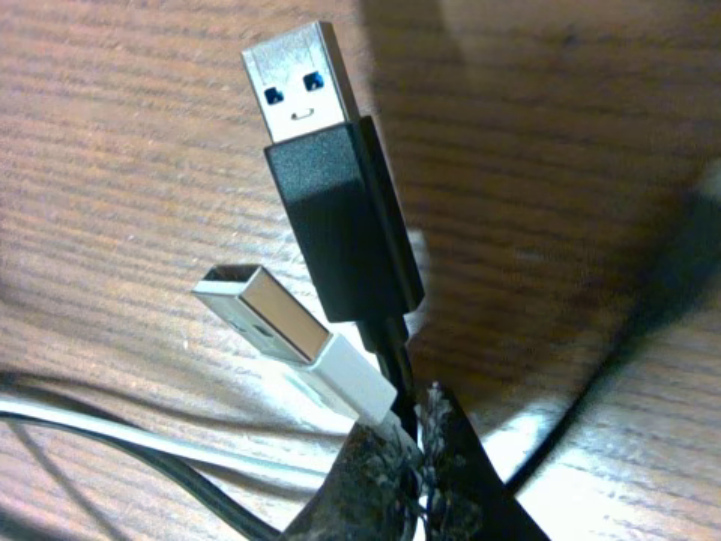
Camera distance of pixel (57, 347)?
I'd estimate 0.131 metres.
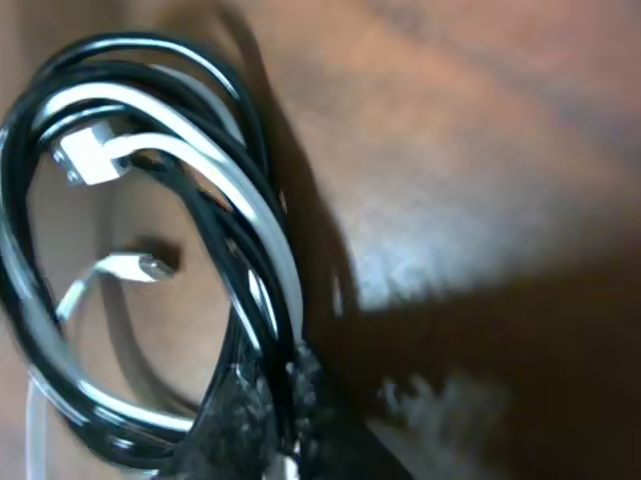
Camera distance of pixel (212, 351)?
I'd estimate 0.112 metres.
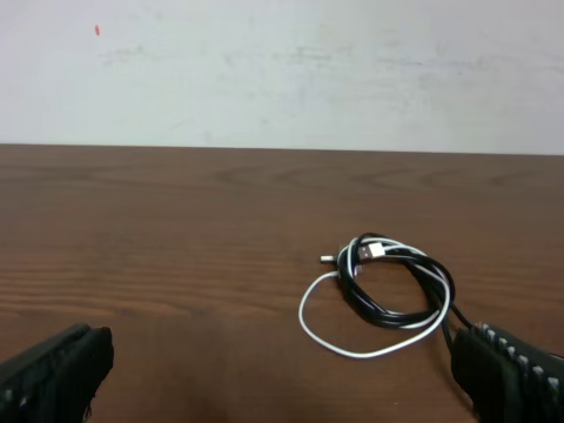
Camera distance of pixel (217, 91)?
I'd estimate 0.573 metres.
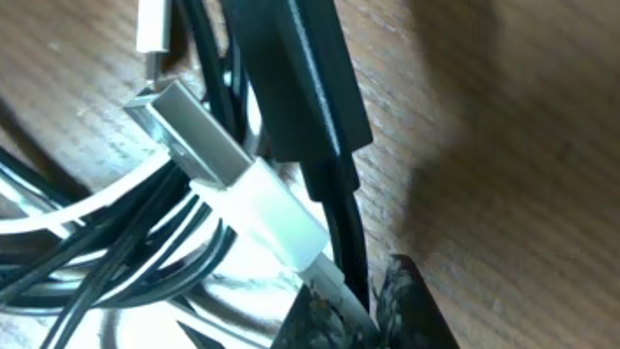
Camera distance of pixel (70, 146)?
I'd estimate 0.137 metres.
